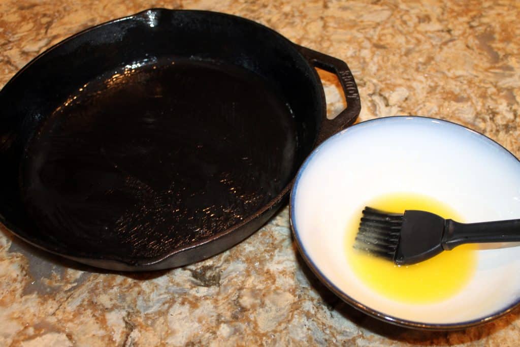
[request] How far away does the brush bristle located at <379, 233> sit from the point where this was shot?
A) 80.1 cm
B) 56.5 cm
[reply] B) 56.5 cm
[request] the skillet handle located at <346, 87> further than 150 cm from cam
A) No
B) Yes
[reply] A) No
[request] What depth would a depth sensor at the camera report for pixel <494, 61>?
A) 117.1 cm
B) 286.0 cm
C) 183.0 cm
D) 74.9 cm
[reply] D) 74.9 cm
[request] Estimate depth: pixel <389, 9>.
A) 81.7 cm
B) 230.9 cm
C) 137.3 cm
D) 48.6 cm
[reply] A) 81.7 cm
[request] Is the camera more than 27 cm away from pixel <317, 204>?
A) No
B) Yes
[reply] B) Yes
